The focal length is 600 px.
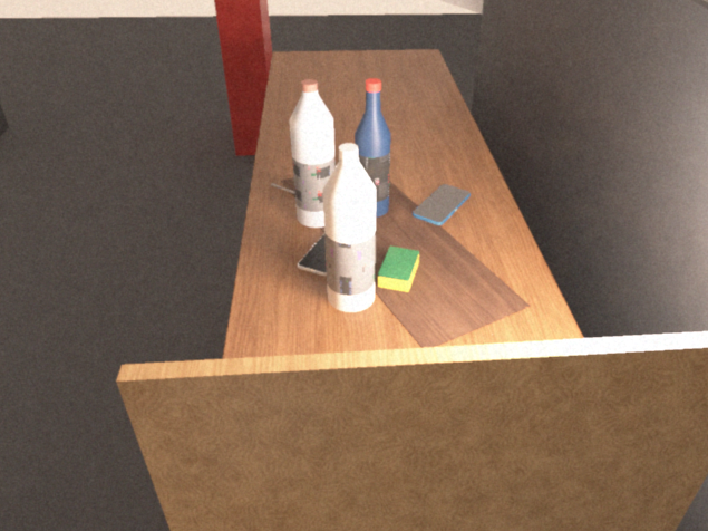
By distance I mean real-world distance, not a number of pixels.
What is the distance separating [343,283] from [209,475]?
46.7 centimetres

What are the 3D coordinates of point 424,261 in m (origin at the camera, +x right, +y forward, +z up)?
(0.142, 1.212, 0.009)

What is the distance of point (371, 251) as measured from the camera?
3.424 ft

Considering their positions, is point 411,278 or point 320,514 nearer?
point 320,514

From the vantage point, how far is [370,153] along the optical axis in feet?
4.070

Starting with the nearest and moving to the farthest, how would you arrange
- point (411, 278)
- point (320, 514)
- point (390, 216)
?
point (320, 514)
point (411, 278)
point (390, 216)

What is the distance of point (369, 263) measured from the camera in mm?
1053

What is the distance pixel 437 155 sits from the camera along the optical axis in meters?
1.570

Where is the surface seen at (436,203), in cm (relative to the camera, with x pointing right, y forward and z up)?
(18.9, 136.7, 14.3)

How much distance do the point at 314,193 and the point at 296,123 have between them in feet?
0.513

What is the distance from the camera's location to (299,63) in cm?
211.8

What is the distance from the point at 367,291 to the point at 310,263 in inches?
6.45

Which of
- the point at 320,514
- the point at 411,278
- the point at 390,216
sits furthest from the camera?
the point at 390,216

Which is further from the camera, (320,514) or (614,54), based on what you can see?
(614,54)

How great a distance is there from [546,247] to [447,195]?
0.407m

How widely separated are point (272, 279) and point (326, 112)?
0.345m

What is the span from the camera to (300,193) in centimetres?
127.1

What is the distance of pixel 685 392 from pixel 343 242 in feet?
1.826

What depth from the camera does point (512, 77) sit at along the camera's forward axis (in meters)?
1.851

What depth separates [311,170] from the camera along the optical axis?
1.223 m

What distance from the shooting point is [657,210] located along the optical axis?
1.060 metres

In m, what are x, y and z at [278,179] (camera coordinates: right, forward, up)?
(-0.186, 1.481, 0.214)
